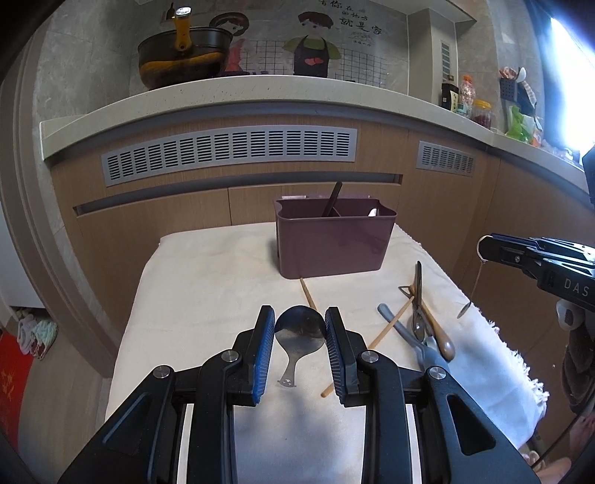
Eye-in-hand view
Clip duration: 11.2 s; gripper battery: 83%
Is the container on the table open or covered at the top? Open at the top
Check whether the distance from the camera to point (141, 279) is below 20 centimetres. No.
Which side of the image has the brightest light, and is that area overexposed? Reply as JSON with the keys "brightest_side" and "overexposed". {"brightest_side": "right", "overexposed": true}
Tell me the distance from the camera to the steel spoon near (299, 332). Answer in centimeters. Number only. 11.5
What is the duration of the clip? The clip lasts 11.2 s.
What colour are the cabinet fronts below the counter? The cabinet fronts are a light wood brown.
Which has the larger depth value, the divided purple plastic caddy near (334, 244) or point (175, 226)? point (175, 226)
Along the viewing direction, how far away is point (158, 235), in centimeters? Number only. 47.8
